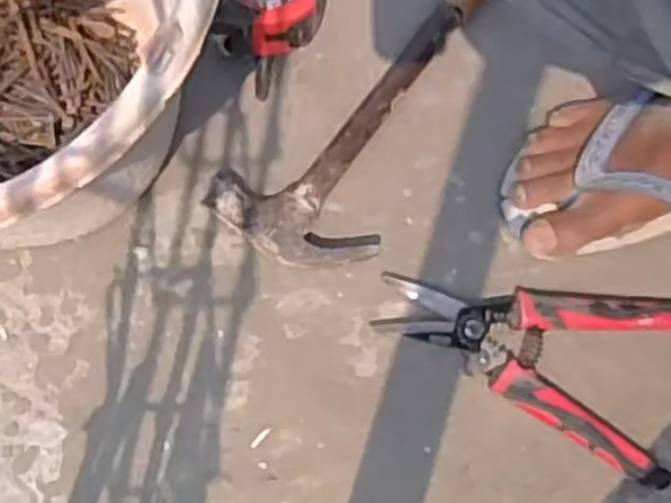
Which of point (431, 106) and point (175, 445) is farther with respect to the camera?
point (431, 106)

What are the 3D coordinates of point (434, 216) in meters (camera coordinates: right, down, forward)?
(0.067, -0.023, 0.618)

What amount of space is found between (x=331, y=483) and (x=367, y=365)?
8.0 centimetres

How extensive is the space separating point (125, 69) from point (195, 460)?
0.275 metres

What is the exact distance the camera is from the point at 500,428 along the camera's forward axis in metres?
0.579

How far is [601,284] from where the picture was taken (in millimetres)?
614

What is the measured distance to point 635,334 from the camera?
60.4 centimetres

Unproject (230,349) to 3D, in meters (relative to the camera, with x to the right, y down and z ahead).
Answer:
(-0.070, 0.065, 0.583)

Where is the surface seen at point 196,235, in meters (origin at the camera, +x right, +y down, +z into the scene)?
(-0.094, -0.010, 0.603)

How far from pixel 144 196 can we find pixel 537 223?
0.861 ft

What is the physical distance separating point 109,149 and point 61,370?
220mm

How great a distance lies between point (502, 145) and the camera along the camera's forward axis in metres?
0.636

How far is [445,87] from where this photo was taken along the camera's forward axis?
25.83 inches

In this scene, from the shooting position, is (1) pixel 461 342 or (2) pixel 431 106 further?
(2) pixel 431 106

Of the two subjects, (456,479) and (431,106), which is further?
(431,106)

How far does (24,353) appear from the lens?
57.4 centimetres

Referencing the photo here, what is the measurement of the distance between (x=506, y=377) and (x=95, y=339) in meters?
0.269

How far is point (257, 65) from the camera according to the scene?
2.108ft

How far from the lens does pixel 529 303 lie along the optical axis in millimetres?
594

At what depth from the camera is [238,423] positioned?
56.8 centimetres

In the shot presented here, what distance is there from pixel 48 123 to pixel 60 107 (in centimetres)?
1.3
